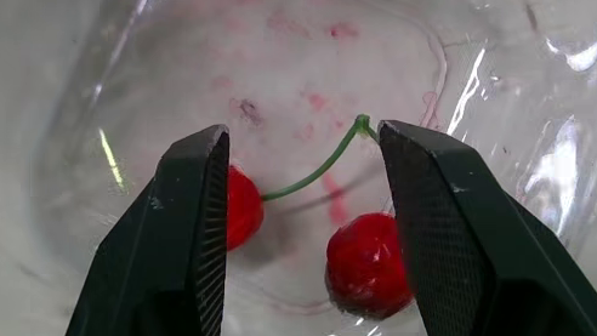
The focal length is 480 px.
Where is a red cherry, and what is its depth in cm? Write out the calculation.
Location: (364, 269)
Edges: (354, 220), (375, 316)
Size in pixels = √((375 − 354)² + (316 − 220)²) = 98 px
Physical size ≈ 2.6 cm
Distance from the camera = focal length × physical size / size in pixels = 480 × 2.6 / 98 = 12.7 cm
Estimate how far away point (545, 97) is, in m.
0.142
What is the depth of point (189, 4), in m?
0.160
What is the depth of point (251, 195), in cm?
14.3
